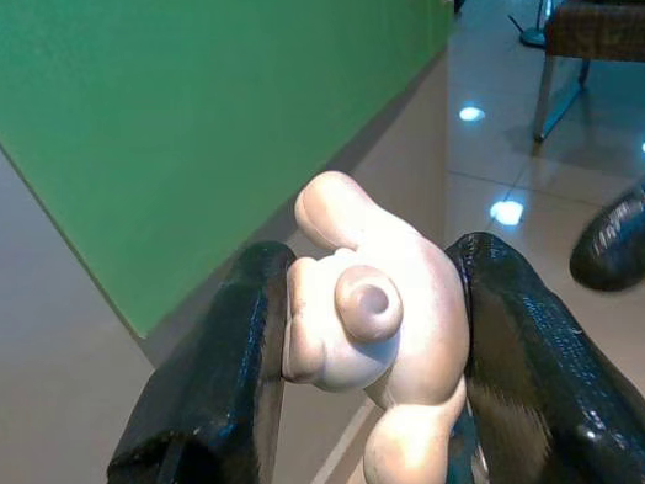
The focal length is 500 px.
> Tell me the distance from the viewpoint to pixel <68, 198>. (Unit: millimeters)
307
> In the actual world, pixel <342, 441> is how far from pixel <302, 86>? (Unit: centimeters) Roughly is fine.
65
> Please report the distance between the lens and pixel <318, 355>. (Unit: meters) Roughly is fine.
0.08
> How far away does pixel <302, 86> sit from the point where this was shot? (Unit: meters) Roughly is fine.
0.47
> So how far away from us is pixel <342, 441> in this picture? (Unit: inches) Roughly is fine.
35
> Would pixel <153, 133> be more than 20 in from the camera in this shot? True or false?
False.
